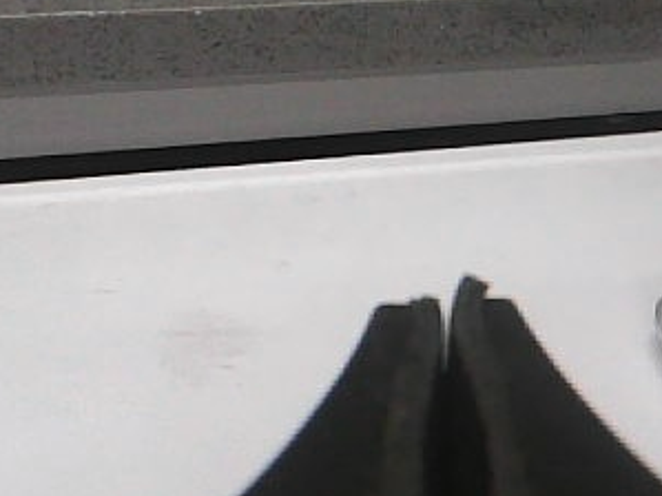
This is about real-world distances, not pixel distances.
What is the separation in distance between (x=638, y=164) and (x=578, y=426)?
20.48 inches

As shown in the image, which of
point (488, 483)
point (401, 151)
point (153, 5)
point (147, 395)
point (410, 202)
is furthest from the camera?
point (401, 151)

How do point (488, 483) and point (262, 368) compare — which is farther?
point (262, 368)

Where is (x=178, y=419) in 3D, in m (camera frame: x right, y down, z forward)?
(-0.060, 0.067, 0.453)

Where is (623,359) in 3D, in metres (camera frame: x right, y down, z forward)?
(0.128, 0.049, 0.474)

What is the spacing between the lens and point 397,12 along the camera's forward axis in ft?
1.753

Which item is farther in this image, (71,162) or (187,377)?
(71,162)

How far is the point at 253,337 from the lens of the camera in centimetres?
48.8

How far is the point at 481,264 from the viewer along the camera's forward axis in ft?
1.714

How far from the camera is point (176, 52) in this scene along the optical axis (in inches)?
21.09

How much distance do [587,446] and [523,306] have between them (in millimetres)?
417

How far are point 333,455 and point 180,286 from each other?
43.0cm

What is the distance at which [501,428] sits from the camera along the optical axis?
0.092 metres

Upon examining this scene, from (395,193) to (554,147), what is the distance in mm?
101

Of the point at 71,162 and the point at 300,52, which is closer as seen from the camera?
the point at 300,52

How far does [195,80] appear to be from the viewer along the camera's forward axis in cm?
55.2

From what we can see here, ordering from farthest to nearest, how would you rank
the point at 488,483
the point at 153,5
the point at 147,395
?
the point at 153,5
the point at 147,395
the point at 488,483

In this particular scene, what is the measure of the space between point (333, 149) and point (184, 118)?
0.082 meters

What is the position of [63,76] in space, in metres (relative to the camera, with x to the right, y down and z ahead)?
(-0.129, -0.084, 0.538)

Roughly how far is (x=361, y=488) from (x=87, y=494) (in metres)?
0.362

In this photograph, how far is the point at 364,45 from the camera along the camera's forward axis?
0.544m

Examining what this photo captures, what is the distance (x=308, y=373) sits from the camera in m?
0.470

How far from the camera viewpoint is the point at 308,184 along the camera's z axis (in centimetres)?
57.3
